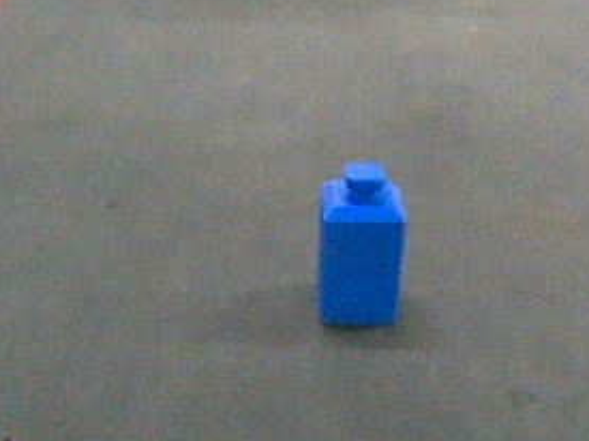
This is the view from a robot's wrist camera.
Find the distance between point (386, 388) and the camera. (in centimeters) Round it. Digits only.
45
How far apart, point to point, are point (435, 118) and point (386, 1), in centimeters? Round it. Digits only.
47
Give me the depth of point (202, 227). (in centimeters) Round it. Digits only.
60
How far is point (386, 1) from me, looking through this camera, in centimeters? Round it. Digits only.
123
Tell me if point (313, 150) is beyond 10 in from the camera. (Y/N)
Y
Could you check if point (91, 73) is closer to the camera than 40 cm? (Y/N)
N
